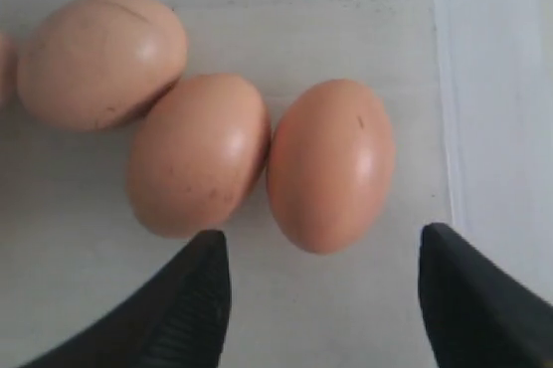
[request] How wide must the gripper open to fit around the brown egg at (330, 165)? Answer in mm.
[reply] 40 mm
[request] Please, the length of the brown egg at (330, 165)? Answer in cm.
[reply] 5.8 cm
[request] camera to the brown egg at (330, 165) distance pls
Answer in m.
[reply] 0.149 m
